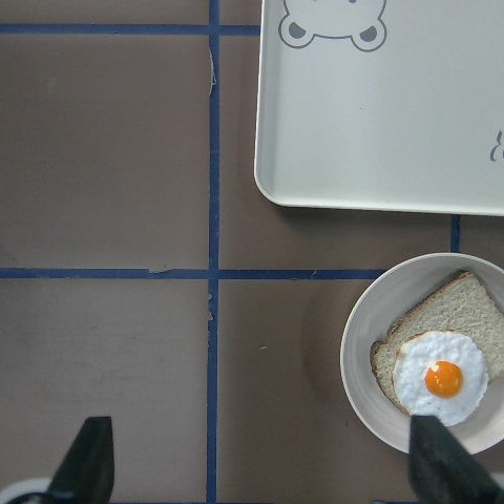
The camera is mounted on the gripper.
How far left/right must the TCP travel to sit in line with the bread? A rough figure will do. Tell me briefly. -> The lateral offset of the bread from the gripper fingertips is 22 centimetres right.
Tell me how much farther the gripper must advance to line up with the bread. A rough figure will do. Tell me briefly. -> To be level with the bread, the gripper must still advance 31 centimetres.
